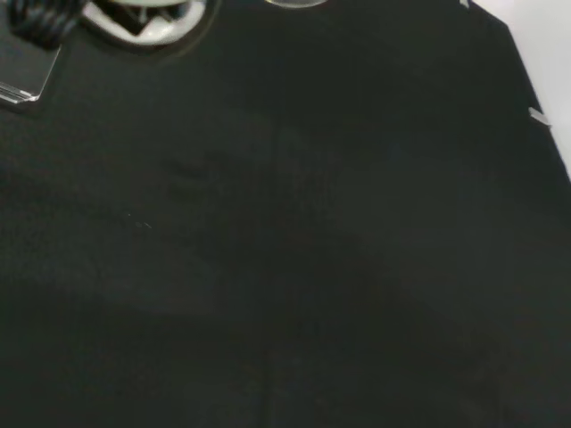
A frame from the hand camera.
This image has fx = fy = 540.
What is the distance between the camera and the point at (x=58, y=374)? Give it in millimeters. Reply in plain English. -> The point at (x=58, y=374) appears at a camera distance of 297 millimeters.
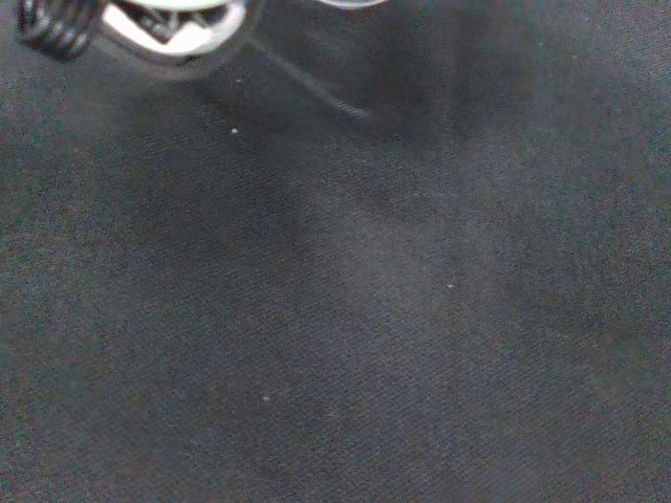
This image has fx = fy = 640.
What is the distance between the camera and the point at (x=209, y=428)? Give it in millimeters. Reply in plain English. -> The point at (x=209, y=428) appears at a camera distance of 106 millimeters.
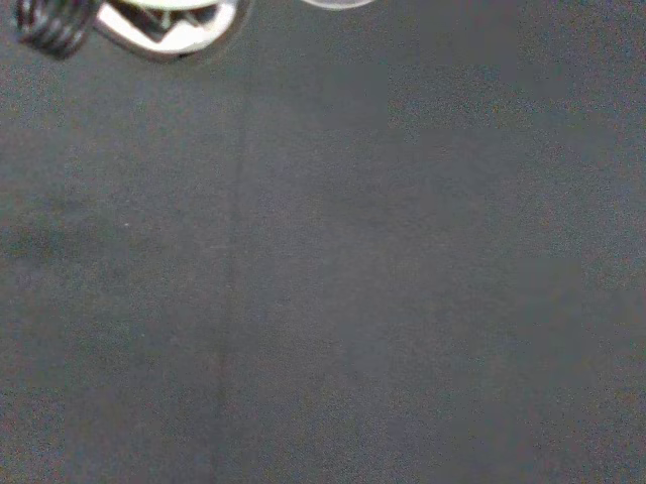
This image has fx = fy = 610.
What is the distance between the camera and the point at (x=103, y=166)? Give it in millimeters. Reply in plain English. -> The point at (x=103, y=166) appears at a camera distance of 294 millimeters.
